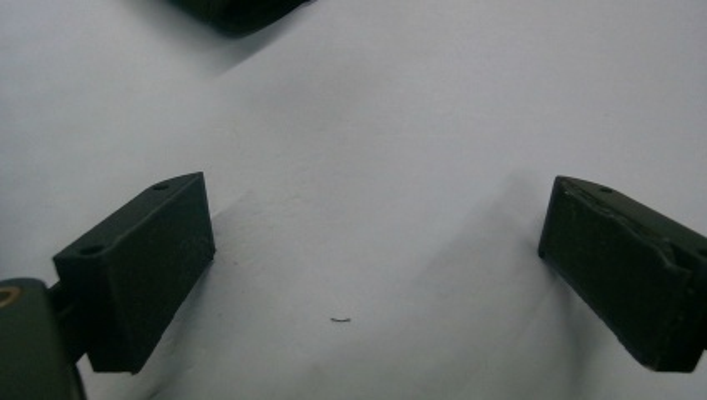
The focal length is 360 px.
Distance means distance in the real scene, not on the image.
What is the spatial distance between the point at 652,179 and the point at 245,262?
4.90 inches

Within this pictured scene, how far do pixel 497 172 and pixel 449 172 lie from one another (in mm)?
15

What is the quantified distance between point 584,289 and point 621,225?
0.02m

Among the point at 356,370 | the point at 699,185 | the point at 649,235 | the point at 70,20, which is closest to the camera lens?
the point at 649,235

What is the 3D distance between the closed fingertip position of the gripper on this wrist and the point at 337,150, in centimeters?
2.3

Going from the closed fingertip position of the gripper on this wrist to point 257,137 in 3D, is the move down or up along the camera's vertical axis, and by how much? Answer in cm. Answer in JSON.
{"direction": "up", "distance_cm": 2.2}

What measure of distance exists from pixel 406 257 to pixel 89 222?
8.9 cm

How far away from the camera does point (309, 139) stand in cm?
11.4

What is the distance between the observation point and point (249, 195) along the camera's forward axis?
0.344 ft

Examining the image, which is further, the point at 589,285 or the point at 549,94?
the point at 549,94

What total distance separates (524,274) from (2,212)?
0.479ft

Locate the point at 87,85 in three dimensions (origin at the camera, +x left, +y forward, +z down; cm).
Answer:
(8.9, 12.0, -3.8)

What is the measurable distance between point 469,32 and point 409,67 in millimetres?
30

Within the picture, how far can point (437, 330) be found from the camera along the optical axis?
0.09 metres

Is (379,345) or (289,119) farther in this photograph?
(289,119)

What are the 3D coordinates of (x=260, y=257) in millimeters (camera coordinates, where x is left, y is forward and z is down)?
(25, 97, 15)

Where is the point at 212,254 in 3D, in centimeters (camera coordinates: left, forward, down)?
(3.8, 9.7, 1.4)

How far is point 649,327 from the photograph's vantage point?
0.201ft

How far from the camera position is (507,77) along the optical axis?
4.99 inches

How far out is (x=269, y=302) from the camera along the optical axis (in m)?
0.09

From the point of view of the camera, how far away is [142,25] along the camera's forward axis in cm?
13.2

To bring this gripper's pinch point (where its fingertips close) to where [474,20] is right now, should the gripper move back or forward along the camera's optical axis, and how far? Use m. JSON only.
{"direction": "forward", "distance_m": 0.026}

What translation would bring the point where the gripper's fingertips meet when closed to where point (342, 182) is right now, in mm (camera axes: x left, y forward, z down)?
(13, -4, -7)

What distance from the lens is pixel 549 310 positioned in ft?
0.31

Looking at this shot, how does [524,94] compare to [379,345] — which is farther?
[524,94]

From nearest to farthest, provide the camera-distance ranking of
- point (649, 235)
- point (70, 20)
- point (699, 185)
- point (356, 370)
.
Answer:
1. point (649, 235)
2. point (356, 370)
3. point (699, 185)
4. point (70, 20)

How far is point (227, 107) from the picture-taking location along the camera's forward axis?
118 millimetres
